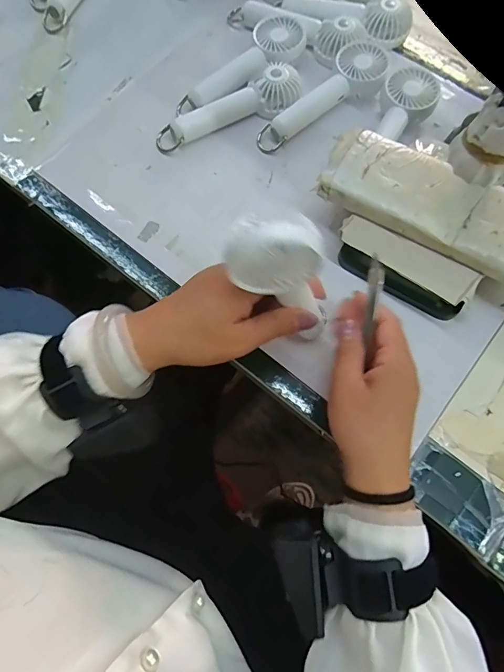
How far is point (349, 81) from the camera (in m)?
0.427
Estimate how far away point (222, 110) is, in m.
0.422
